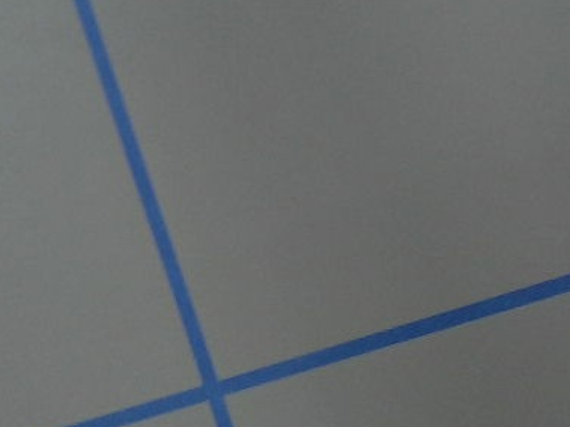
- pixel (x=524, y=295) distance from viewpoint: 40.7 cm
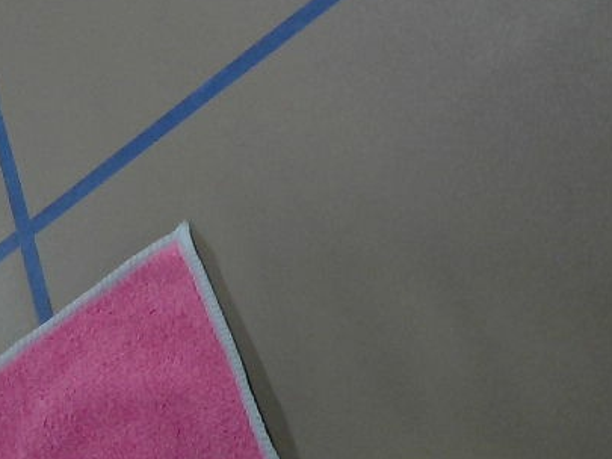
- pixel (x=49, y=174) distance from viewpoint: 36.3 cm
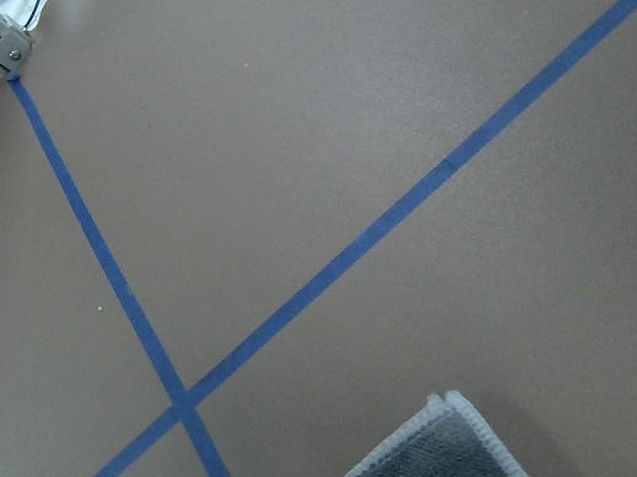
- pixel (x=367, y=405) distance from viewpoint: 25.3 cm
